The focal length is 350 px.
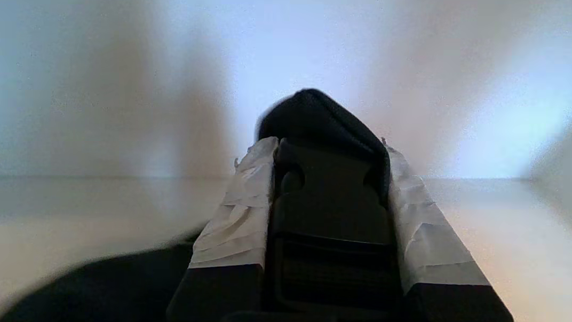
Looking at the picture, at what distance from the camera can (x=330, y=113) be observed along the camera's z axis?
125mm

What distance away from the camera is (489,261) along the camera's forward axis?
0.407 metres

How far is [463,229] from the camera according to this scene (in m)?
0.449

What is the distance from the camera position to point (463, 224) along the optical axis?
0.460m

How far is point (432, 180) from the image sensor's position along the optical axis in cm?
55.7

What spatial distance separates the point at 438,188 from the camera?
532 mm

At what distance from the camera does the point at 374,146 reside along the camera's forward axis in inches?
4.65

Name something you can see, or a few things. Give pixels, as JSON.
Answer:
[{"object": "plastic buckle", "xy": [330, 226]}]
